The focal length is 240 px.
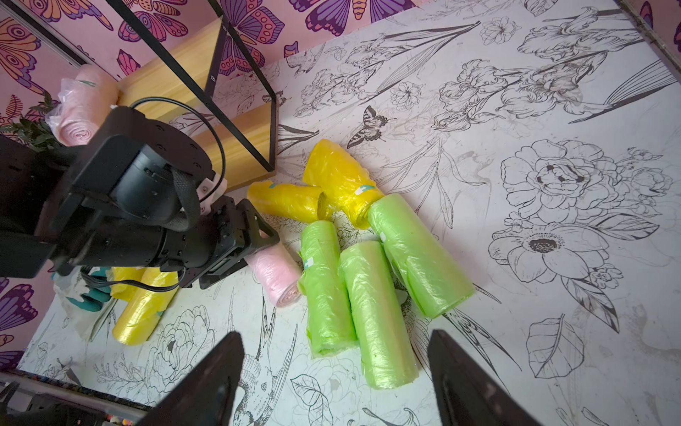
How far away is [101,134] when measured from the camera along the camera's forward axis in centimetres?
16.2

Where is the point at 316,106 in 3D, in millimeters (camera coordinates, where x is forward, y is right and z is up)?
(497, -38, 198)

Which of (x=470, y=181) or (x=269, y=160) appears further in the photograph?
(x=269, y=160)

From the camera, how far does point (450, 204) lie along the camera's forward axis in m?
0.309

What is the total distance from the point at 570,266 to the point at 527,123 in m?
0.180

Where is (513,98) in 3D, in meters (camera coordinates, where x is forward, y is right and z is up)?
(0.342, 0.256, 0.148)

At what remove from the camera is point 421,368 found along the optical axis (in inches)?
9.75

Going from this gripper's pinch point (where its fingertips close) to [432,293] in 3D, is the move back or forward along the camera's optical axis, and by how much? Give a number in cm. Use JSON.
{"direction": "forward", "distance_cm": 14.1}

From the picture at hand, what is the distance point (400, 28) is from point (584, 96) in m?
0.347

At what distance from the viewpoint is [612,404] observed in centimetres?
19.4

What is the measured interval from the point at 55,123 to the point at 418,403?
0.557 meters

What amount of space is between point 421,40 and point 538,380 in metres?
0.515

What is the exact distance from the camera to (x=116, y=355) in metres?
0.410

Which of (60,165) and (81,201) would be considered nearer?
(81,201)

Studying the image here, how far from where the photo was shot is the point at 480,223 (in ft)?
0.940

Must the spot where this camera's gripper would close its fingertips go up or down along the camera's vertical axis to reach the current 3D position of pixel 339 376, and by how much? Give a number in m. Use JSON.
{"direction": "down", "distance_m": 0.127}

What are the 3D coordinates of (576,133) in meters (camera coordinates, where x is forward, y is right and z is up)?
(0.291, 0.296, 0.086)

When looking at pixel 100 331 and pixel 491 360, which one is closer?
pixel 491 360

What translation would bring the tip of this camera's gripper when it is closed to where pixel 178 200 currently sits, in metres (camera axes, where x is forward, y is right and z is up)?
(0.097, -0.126, 0.057)

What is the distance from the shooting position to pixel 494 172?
1.007ft

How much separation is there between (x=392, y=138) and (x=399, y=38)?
0.245m

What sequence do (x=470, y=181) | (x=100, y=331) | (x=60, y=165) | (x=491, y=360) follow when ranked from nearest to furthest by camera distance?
(x=60, y=165), (x=491, y=360), (x=470, y=181), (x=100, y=331)

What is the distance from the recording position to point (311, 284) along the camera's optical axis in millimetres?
284

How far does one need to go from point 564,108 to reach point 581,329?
0.252 meters

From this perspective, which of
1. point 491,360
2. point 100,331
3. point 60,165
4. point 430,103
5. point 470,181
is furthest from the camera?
point 100,331

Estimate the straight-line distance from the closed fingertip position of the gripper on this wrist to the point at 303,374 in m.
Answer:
0.238

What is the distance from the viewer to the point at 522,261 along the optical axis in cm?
25.5
